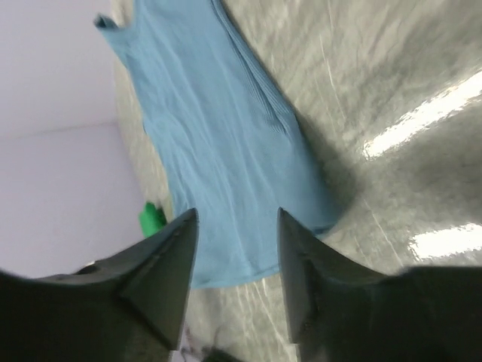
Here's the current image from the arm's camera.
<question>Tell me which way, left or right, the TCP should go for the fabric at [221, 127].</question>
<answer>left</answer>
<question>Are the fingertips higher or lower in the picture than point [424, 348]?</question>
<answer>higher</answer>
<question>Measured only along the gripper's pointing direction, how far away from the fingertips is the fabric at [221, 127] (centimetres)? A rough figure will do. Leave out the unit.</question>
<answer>15</answer>
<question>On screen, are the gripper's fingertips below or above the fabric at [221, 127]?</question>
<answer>below</answer>
